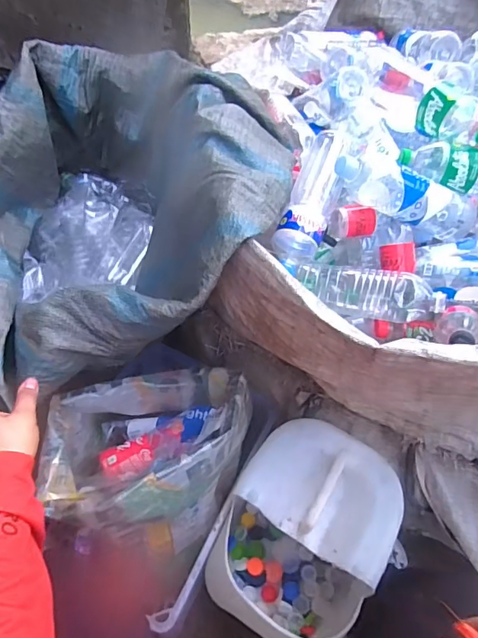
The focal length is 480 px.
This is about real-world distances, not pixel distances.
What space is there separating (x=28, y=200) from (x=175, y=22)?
32.07 inches

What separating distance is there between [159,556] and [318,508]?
1.234 feet

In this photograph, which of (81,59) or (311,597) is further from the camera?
(311,597)

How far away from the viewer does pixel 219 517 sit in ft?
2.566

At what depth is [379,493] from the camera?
0.704 m

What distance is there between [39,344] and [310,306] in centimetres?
33.3

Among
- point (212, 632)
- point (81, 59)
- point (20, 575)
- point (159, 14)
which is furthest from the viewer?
point (159, 14)

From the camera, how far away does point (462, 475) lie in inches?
29.49

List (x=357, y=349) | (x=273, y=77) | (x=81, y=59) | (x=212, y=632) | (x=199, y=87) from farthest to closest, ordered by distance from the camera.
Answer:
(x=273, y=77)
(x=212, y=632)
(x=81, y=59)
(x=199, y=87)
(x=357, y=349)

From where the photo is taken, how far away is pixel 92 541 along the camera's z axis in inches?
36.86

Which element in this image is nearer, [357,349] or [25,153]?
[357,349]

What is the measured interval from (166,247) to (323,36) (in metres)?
0.695

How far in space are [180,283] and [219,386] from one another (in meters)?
0.173

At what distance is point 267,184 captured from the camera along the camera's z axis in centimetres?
61.5

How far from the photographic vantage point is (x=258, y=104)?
0.776 m

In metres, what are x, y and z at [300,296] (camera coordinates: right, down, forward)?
(0.068, -0.024, 0.528)

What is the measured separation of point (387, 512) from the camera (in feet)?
2.272

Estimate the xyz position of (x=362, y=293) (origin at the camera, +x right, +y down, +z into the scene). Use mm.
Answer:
(199, -42, 770)

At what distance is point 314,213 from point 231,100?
22.5cm

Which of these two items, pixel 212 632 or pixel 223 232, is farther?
pixel 212 632

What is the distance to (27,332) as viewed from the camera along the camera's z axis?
60.1 cm

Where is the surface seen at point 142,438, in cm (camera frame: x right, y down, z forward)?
(-15.6, 19.4, 78.3)

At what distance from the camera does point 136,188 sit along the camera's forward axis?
1073 mm
